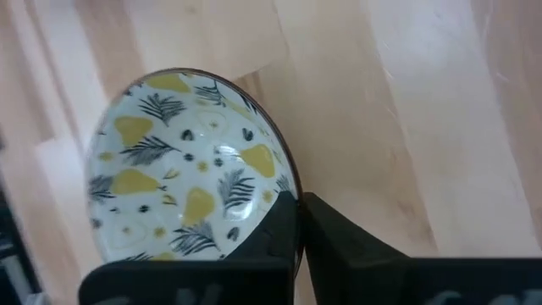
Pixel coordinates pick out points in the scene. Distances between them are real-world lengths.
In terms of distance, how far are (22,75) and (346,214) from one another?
0.26 meters

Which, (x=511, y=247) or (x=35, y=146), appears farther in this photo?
(x=35, y=146)

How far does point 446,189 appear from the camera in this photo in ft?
0.46

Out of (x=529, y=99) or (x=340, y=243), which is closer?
(x=340, y=243)

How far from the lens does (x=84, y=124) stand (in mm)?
201

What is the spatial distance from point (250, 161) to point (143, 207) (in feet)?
0.21

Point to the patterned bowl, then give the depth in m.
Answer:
[190, 165], 0.153 m

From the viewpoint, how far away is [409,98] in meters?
0.14

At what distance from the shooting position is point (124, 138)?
142 millimetres

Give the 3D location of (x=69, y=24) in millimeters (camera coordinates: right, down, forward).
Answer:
(-143, -92, 192)

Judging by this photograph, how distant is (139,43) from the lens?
0.18 meters

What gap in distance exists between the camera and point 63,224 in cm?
22.3

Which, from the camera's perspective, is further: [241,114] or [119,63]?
[119,63]

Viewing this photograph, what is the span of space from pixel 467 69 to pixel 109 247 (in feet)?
0.65

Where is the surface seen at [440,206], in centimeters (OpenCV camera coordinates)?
(8.8, 2.7, 14.1)

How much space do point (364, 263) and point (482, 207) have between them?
0.12m

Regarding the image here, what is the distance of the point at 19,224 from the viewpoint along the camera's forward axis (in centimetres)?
24.0

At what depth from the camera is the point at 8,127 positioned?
22.6 centimetres
